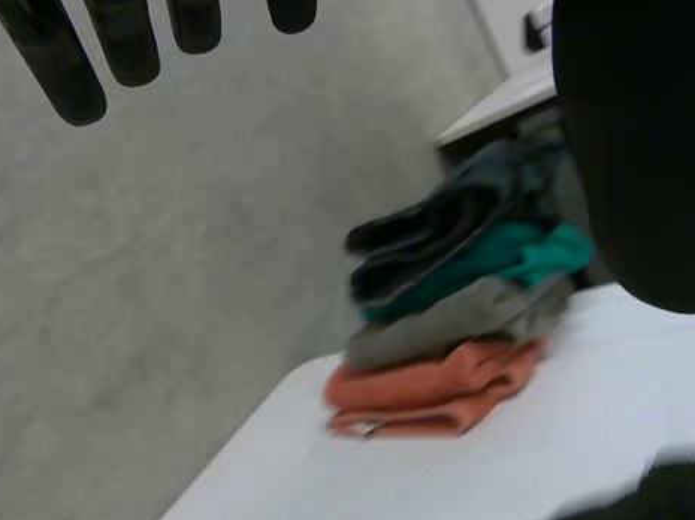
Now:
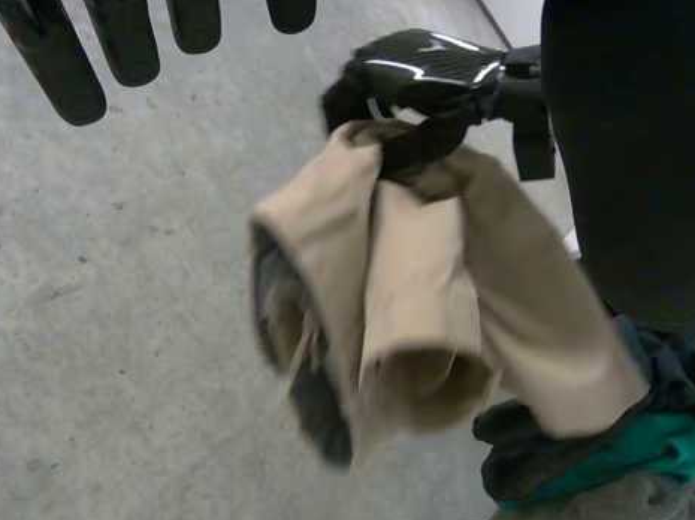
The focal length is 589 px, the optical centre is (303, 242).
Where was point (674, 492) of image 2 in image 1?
[517, 296]
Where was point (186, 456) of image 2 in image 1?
[56, 270]
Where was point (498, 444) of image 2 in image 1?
[371, 256]
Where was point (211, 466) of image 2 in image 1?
[84, 283]
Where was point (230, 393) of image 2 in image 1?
[109, 215]
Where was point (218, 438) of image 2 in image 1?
[94, 257]
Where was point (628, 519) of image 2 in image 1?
[475, 318]
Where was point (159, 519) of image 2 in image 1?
[25, 326]
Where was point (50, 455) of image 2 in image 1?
out of view
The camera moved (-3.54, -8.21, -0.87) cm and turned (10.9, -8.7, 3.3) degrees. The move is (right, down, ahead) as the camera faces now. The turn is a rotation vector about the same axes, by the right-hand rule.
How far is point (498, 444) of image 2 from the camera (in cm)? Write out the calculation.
Same point in image 1: (371, 256)
Lens distortion: small
With the camera's turn undone = (371, 256) rotated by (-10.9, 8.7, -3.3) degrees = (471, 365)
Disparity in y = 365 − 444 = -79 px
Pixels from centre = 365 − 242 = 123 px
Depth = (focal length × move down − pixels from centre × move ahead) / disparity = (589 × (-8.21) − 123 × (-0.87)) / (-79) = (-4835.69 − (-107.01)) / (-79) = -4728.68 / (-79) = 59.9 cm
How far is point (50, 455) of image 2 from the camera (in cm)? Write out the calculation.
Same point in image 1: out of view, so can't triangulate
Estimated depth ≈ 61.5 cm
